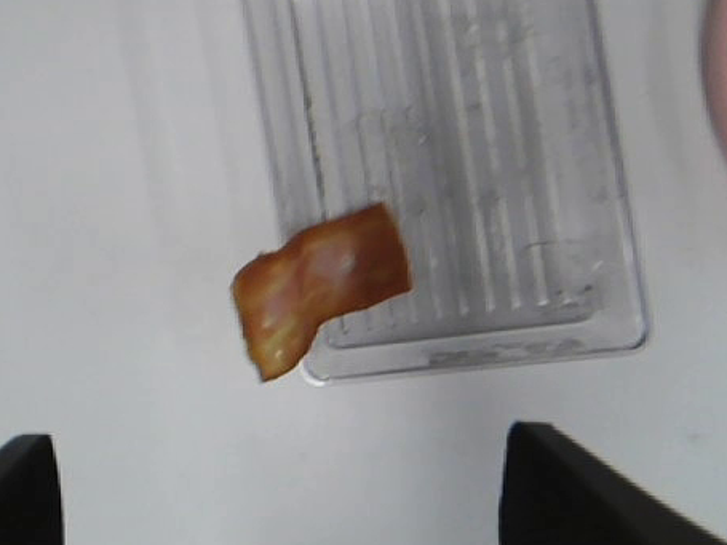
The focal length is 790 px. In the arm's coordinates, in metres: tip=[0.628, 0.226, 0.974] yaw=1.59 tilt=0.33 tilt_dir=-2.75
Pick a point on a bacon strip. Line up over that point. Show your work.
Bacon strip: at (339, 267)
Where the gripper would land: (328, 319)
Offset right in the picture ≈ 0.004 m
Offset up in the picture ≈ 0.023 m
Picture right, in the arm's axes = (cos(yaw), sin(yaw)) = (cos(1.59), sin(1.59)) = (-0.019, 1.000)
Picture up, in the arm's axes = (-sin(yaw), cos(yaw)) = (-1.000, -0.019)
Move = offset right · picture right + offset up · picture up = 0.004 · (-0.019, 1.000) + 0.023 · (-1.000, -0.019) = (-0.023, 0.004) m
New position = tip + move = (0.628, 0.226) + (-0.023, 0.004) = (0.605, 0.230) m
Length of the move = √((-0.023)² + 0.004²) = 0.023 m
Lined up to begin with (within 0.02 m)? 0.023 ≥ 0.02, so no
